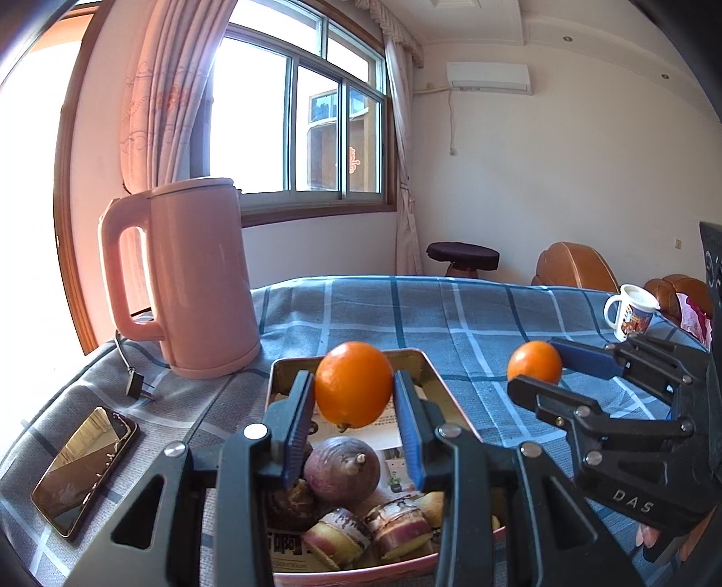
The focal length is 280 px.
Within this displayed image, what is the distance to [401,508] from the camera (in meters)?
0.129

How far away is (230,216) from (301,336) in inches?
7.29

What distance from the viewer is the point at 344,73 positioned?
1414 mm

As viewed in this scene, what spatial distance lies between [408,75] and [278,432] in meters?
2.859

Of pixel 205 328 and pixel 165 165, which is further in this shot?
pixel 165 165

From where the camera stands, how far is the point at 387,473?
0.617 ft

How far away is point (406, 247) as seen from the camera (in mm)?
2431

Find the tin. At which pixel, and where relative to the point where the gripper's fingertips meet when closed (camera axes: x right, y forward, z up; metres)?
(432, 369), offset (0.075, 0.116, -0.021)

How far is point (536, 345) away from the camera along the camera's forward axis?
0.133m

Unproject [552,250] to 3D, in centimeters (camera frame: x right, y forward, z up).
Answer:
(132.1, 144.7, 38.7)

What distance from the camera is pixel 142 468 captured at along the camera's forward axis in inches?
6.13

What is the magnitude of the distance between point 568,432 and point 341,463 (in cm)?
12.8

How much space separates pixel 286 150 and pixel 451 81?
73.53 inches

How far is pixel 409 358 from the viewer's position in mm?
274

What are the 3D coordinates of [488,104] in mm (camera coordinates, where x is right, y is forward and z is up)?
(1242, 1786, 1877)

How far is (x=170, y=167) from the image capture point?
65.8cm

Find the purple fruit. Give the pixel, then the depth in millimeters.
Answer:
(340, 470), 146 millimeters

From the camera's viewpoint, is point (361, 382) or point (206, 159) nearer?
point (361, 382)

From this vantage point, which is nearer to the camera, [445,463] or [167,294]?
[445,463]
